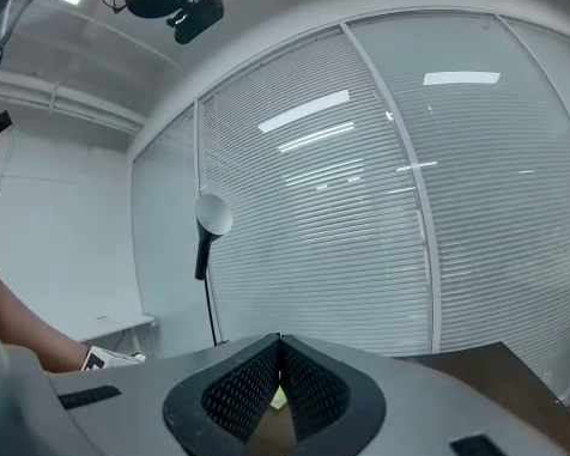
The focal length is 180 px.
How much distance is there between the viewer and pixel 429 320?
520mm

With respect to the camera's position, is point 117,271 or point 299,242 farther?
point 117,271

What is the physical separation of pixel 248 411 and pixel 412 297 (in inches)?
28.09

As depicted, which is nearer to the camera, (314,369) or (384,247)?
(314,369)

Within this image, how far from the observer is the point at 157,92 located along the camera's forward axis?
1457mm

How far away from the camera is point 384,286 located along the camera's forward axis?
60.3 centimetres

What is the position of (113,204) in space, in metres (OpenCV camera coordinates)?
(-1.689, -0.276, 1.388)

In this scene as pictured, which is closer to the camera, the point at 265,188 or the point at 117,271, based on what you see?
the point at 265,188

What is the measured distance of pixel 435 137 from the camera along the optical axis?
0.551 metres

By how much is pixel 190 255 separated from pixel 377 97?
126.4 cm

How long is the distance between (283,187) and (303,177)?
0.100 meters

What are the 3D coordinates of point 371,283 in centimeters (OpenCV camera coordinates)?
(32.7, 20.2, 62.5)

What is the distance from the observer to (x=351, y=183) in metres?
0.682

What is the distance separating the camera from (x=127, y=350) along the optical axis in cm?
108.7

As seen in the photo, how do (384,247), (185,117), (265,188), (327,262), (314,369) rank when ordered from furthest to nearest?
(185,117)
(265,188)
(327,262)
(384,247)
(314,369)

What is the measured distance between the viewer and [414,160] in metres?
0.579

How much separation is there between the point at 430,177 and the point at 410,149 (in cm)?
13.0

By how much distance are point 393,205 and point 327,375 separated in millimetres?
685

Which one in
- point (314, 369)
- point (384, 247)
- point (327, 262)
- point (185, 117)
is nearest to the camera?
point (314, 369)

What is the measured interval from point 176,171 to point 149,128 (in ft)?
2.782

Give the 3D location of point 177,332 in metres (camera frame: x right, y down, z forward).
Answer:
(-0.786, 0.750, 1.079)

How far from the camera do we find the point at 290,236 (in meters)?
0.770

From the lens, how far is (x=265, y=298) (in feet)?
2.627
